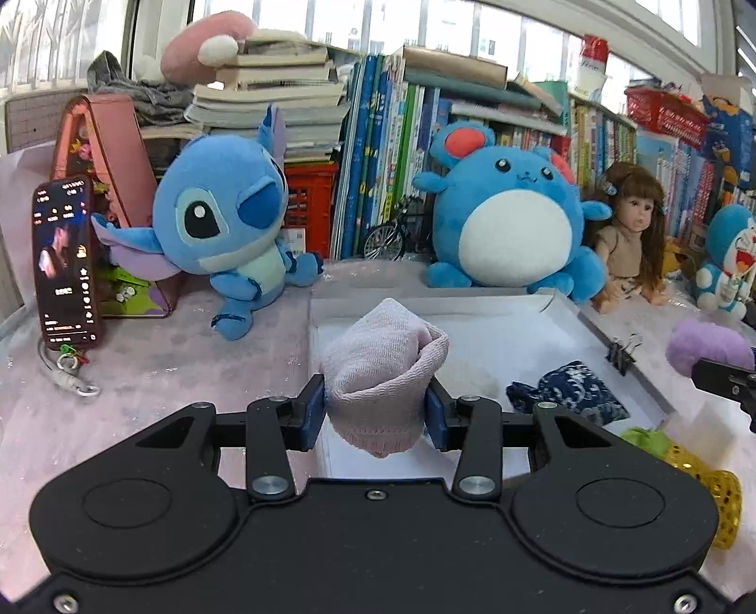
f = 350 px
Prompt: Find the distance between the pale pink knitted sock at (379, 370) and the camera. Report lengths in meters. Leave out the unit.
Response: 0.130

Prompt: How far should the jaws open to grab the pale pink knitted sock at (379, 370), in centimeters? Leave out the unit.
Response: 4.4

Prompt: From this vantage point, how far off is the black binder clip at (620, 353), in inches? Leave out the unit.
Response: 11.4

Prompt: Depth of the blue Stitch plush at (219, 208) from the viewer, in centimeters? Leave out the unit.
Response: 25.5

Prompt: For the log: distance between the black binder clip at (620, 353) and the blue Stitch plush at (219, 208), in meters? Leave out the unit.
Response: 0.393

